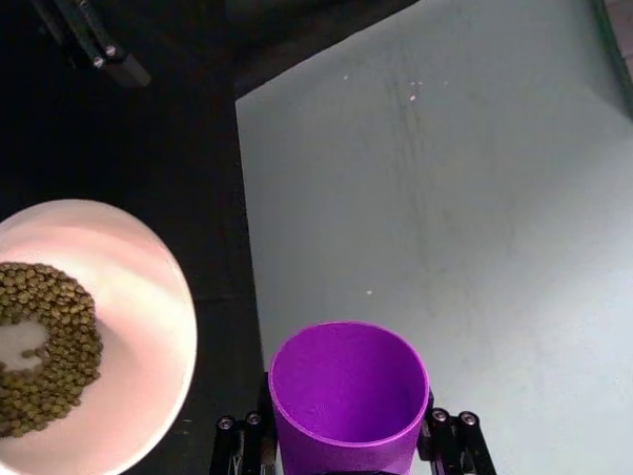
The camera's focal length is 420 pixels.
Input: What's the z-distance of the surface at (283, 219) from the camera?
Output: Measured from the camera, the surface at (283, 219) is 811 millimetres away.
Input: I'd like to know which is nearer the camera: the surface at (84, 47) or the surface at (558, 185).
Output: Of the two, the surface at (84, 47) and the surface at (558, 185), the one nearest the camera is the surface at (84, 47).
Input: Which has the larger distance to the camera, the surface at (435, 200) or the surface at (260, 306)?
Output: In this photo, of the surface at (435, 200) and the surface at (260, 306), the more distant one is the surface at (260, 306).
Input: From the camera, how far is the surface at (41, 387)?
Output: The surface at (41, 387) lies at roughly 227 millimetres from the camera.
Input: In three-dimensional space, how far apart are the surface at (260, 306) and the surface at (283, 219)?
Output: The vector from the surface at (260, 306) to the surface at (283, 219) has a length of 176 millimetres.
